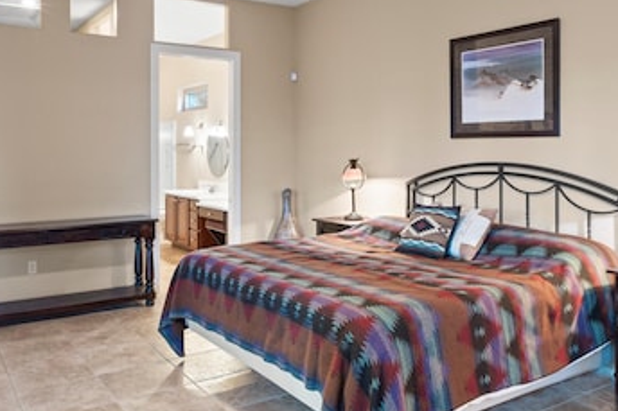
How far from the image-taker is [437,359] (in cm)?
263

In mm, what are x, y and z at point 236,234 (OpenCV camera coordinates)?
(-771, 287, 6266)

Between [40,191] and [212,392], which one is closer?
[212,392]

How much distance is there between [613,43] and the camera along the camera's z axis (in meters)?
3.62

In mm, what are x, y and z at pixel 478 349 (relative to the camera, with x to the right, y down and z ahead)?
(768, 643, 2780)

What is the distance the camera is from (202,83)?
8130 mm

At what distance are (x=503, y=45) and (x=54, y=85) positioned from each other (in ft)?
12.4

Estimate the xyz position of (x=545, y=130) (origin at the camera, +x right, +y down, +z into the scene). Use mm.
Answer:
(1598, -521, 4022)

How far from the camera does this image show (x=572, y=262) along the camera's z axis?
3375 millimetres

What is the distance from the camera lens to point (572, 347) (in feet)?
10.6

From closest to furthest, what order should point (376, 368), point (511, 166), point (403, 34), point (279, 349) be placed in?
point (376, 368) < point (279, 349) < point (511, 166) < point (403, 34)

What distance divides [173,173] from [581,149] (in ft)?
21.9

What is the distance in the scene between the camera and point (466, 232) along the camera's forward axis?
383 cm

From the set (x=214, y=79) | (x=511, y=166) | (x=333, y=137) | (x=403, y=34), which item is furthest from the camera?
(x=214, y=79)

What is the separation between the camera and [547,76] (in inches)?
157

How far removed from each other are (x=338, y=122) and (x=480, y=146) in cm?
181

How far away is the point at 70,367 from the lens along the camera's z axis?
3898mm

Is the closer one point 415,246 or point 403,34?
point 415,246

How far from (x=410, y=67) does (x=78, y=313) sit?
138 inches

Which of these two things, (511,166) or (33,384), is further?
(511,166)

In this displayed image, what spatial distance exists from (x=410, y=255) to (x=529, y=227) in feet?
3.04

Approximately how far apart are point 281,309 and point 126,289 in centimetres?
291

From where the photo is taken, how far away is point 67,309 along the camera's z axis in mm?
4933
